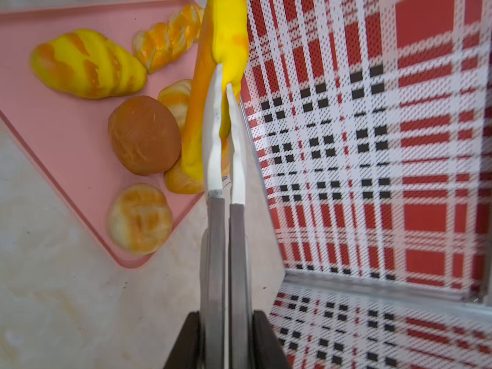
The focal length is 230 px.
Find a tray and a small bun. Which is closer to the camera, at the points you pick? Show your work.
Tray: pixel (9, 80), depth: about 20.5 cm
Small bun: pixel (141, 217), depth: about 25.6 cm
Compare the depths: 20.5 < 25.6
Closer to the camera: tray
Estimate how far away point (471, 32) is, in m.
0.349
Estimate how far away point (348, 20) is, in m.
0.419
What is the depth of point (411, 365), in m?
0.467
